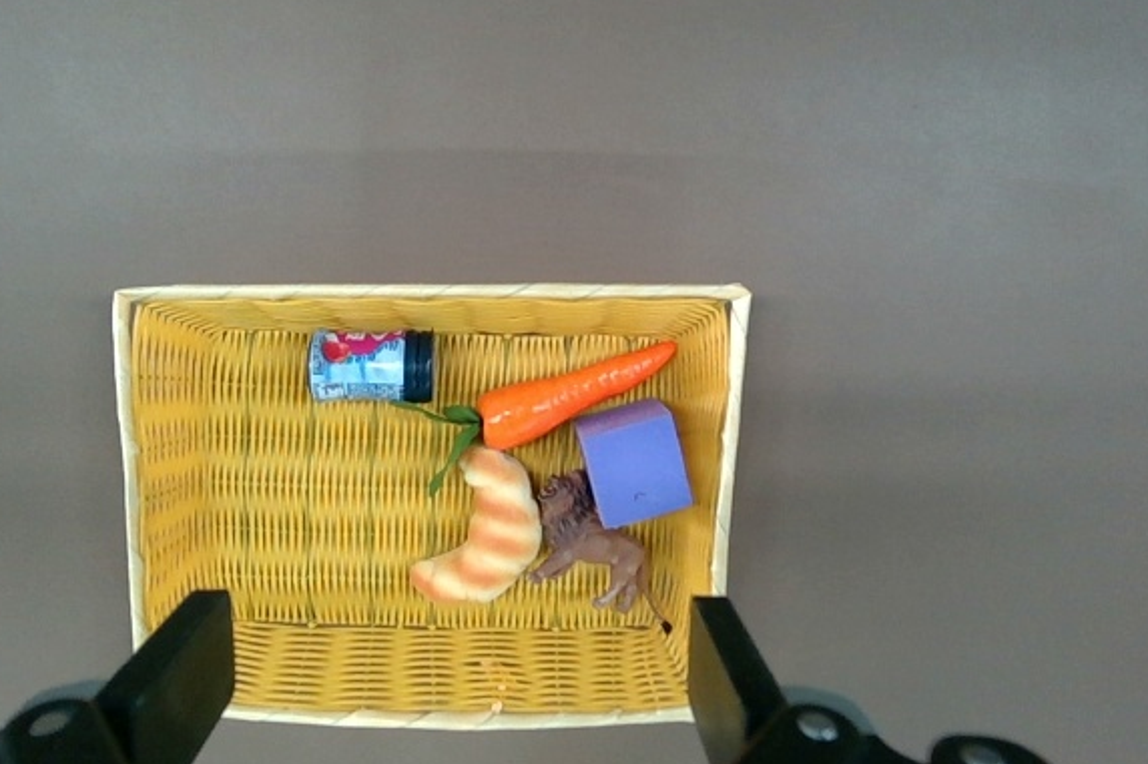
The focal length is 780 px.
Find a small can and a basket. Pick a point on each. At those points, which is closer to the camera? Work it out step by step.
Small can: at (358, 365), depth ~ 49.4 cm
Basket: at (281, 498), depth ~ 55.2 cm
Depths: 49.4 < 55.2
Closer: small can
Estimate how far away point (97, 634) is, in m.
0.567
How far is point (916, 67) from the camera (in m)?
0.527
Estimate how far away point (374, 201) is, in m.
0.531
